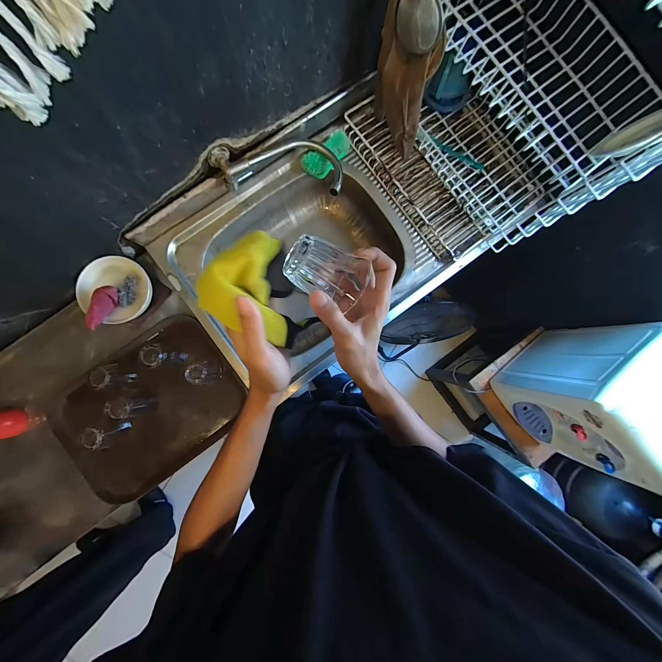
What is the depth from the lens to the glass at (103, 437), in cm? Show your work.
Edge pixels: (80, 437), (132, 427)
Physical size parallel to the image plane ~ 11.6 cm
Apparent size = sqrt((132 - 80)**2 + (437 - 427)**2) = 53 px
Focal length ~ 280 px
Distance = focal length * physical size / apparent size = 280 * 11.6 / 53 = 61.3 cm
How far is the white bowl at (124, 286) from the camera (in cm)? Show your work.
Edge pixels: (75, 290), (152, 290)
Physical size parallel to the image plane ~ 17.8 cm
Apparent size = 152 - 75 = 77 px
Distance = focal length * physical size / apparent size = 280 * 17.8 / 77 = 64.7 cm
